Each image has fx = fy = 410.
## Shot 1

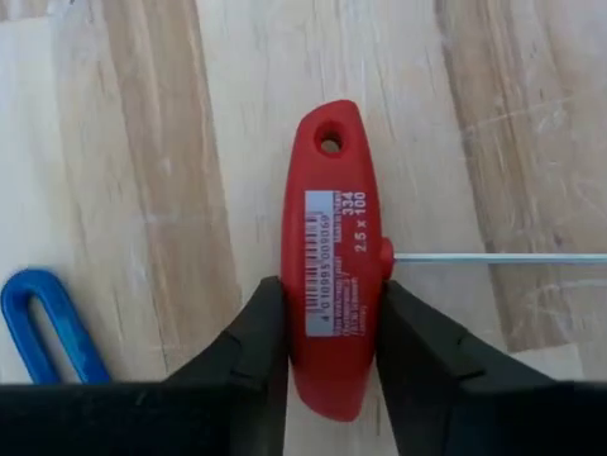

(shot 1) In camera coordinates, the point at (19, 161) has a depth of one hundred millimetres.
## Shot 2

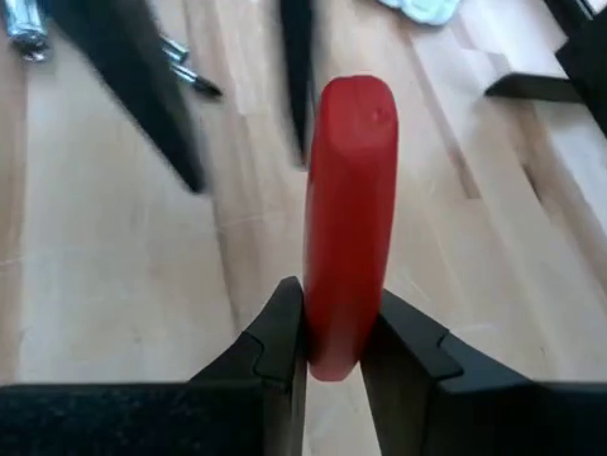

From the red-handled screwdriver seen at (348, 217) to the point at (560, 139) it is two hundred eighty-three millimetres.
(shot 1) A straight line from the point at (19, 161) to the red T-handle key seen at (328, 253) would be eighty-one millimetres long.
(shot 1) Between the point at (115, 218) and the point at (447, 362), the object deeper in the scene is the point at (115, 218).
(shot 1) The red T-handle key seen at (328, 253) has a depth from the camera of eighty-six millimetres.
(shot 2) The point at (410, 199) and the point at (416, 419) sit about one hundred fifty-three millimetres from each other.
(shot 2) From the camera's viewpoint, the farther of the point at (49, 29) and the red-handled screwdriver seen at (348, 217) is the point at (49, 29).
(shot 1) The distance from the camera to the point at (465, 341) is seventy-two millimetres.
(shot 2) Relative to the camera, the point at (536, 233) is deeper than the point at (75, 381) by one hundred eight millimetres.
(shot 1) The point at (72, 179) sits one hundred one millimetres from the camera.
